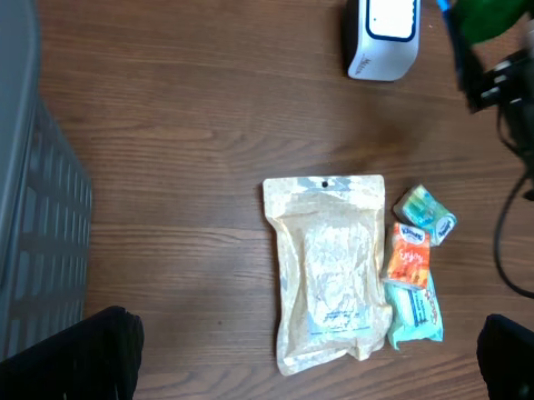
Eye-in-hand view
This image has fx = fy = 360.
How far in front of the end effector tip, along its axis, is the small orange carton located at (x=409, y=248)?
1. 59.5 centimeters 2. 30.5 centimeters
2
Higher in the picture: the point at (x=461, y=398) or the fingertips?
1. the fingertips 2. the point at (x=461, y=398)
1
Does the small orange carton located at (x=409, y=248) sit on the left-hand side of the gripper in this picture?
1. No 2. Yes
1
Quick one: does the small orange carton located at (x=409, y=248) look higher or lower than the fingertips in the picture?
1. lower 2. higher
2
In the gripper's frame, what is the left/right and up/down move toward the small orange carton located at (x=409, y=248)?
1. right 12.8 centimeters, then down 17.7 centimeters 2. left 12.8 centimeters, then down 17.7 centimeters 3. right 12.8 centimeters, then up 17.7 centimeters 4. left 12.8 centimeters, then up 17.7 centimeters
1
